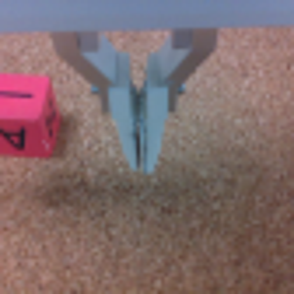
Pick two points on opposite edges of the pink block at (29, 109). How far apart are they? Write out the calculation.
Actual size ≈ 4.5 cm
Edge pixels: (29, 78), (29, 155)
Apparent size = 155 - 78 = 77 px
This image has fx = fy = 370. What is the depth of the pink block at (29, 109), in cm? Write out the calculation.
Depth = focal length · actual size / apparent size = 370 · 4.5 / 77 = 21.6 cm
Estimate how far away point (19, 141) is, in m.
0.212
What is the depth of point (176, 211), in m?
0.204
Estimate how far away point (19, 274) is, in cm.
18.1
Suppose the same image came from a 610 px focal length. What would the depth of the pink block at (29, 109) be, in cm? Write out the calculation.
Depth = focal length · actual size / apparent size = 610 · 4.5 / 77 = 35.6 cm
